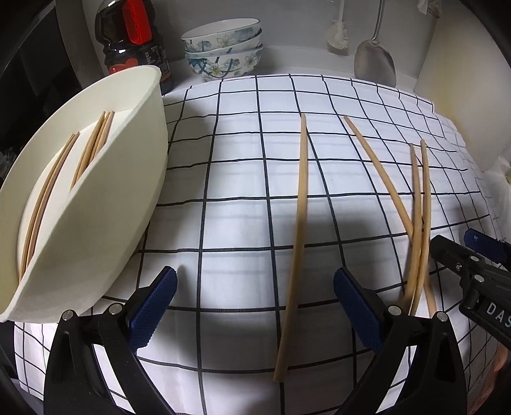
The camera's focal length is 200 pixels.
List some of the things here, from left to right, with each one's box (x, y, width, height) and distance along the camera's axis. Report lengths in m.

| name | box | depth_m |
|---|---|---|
| checkered tablecloth | [15, 75, 486, 340] | 0.137 |
| wooden chopstick | [92, 111, 23, 48] | 0.157 |
| floral ceramic bowl | [185, 30, 77, 29] | 0.183 |
| floral ceramic bowl | [187, 45, 76, 36] | 0.205 |
| wooden chopstick | [273, 114, 35, 268] | 0.088 |
| wooden chopstick | [344, 116, 69, 125] | 0.128 |
| wooden chopstick | [403, 144, 19, 170] | 0.119 |

